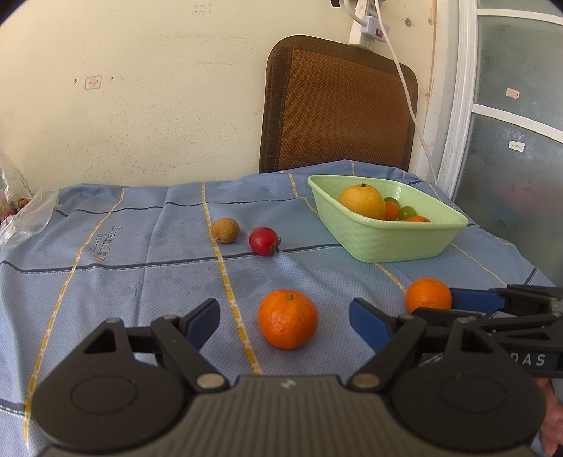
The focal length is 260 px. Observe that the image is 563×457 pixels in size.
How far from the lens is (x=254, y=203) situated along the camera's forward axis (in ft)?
1.263

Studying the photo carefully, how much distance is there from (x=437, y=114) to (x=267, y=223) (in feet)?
1.801

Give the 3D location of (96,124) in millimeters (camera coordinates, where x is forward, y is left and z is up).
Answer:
(337, 337, 206)

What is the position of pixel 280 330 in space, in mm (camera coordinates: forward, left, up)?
(146, 4, -51)

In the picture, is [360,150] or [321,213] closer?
[321,213]

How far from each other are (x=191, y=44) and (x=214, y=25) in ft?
0.174

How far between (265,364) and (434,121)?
679 millimetres

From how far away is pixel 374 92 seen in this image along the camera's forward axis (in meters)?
0.469

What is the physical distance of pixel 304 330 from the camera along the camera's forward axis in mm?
149

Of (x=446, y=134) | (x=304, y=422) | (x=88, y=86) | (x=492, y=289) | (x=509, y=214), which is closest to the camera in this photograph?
(x=304, y=422)

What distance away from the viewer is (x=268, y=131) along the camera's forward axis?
44.6 cm

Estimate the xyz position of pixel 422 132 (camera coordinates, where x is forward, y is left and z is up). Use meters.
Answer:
(0.586, -0.356, 0.290)

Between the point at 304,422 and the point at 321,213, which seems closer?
the point at 304,422

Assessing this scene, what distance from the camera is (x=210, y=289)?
0.204 metres

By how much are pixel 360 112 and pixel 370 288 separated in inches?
16.31

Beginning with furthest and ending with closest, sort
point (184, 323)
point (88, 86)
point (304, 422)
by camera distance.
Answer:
point (88, 86) → point (184, 323) → point (304, 422)

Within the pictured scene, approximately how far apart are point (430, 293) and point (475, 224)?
14.32 inches

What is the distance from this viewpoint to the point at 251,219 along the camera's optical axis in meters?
0.330

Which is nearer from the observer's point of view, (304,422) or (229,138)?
(304,422)

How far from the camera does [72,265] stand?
19.9cm

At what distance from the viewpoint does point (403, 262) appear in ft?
0.872

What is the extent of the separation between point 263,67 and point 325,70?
116 millimetres

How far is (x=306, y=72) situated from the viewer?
402mm
